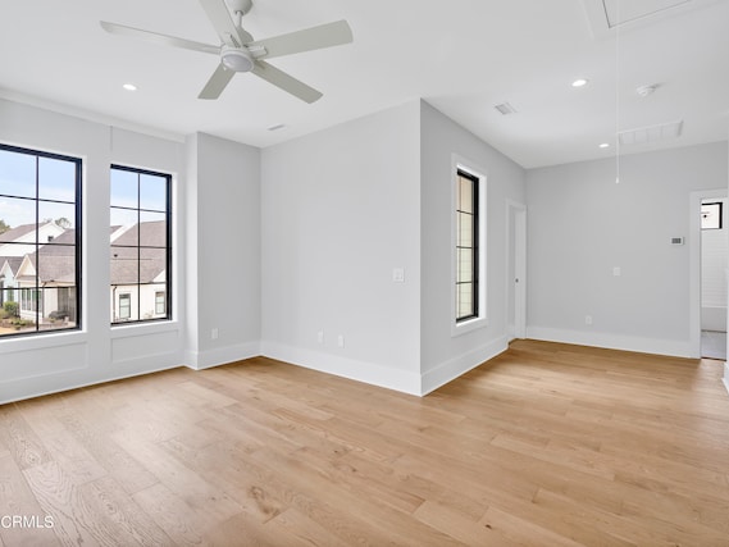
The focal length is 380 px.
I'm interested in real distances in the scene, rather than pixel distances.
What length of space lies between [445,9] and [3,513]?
3.73 m

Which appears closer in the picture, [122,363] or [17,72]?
[17,72]

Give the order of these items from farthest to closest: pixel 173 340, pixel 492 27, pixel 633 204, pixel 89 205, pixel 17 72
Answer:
1. pixel 633 204
2. pixel 173 340
3. pixel 89 205
4. pixel 17 72
5. pixel 492 27

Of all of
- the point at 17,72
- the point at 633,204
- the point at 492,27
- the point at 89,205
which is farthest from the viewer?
the point at 633,204

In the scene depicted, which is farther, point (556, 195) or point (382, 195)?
point (556, 195)

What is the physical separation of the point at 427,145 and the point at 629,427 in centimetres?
293

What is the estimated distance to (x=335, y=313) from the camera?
4.40m

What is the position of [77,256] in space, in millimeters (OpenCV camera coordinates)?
(-3027, -174, 3919)

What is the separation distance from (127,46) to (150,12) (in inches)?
20.3

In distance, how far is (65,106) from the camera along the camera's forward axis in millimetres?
3684

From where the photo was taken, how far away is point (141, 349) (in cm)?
433

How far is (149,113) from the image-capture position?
3949 mm

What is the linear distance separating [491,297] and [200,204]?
12.7ft

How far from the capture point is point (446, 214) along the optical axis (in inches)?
161

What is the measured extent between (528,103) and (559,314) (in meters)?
3.73

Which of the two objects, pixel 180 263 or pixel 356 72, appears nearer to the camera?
pixel 356 72

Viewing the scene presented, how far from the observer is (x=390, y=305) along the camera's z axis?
3.93m

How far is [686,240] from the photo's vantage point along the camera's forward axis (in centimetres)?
534

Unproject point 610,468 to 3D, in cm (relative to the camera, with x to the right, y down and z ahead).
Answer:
(153, 122, 247)

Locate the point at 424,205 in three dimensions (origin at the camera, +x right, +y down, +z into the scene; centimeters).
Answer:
(57, -65, 373)

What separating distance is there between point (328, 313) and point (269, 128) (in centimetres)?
226

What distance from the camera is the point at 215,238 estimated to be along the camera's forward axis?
15.4 feet

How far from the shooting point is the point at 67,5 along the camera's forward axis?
2.26 meters
